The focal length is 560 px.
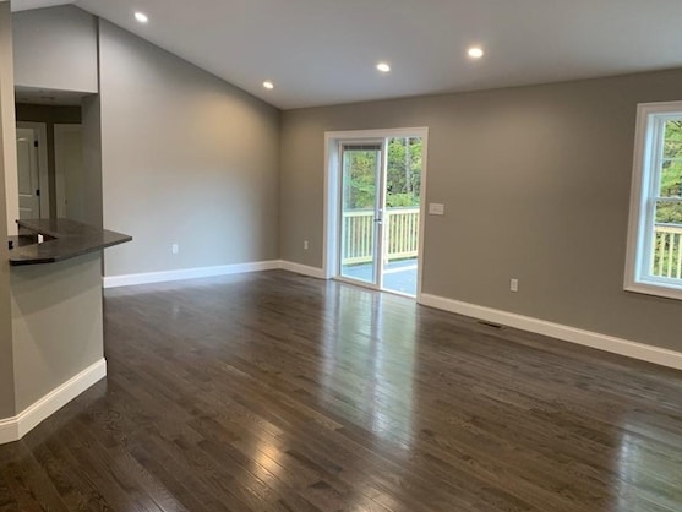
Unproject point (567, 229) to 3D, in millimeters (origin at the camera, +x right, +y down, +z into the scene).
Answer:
(2130, -248, 5243)

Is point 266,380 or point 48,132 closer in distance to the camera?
point 266,380

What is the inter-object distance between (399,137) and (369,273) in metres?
1.90

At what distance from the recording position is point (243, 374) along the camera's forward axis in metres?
4.21

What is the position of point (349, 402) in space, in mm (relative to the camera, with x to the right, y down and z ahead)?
(57, 969, 3726)

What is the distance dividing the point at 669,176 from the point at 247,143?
5491 mm

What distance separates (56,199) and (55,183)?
0.83 ft

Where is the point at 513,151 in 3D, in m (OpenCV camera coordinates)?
(1.75, -1.06, 5.63)

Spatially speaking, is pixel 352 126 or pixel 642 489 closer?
pixel 642 489

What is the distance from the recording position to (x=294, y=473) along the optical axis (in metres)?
2.83

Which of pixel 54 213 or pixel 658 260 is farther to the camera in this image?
pixel 54 213

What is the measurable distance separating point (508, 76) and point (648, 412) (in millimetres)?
3227

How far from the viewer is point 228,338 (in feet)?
16.7

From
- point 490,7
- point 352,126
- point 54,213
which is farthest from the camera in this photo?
point 54,213

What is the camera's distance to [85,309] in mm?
3782

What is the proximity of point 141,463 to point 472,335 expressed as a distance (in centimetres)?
344

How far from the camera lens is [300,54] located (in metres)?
6.16

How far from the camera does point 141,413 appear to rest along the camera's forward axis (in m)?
3.49

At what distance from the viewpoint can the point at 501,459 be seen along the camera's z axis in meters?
3.04

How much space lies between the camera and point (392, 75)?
605cm

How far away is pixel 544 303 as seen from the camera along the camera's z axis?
549 cm

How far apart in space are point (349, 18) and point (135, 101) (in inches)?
130

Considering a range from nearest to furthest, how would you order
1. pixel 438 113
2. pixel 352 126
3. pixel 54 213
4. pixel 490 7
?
pixel 490 7, pixel 438 113, pixel 352 126, pixel 54 213
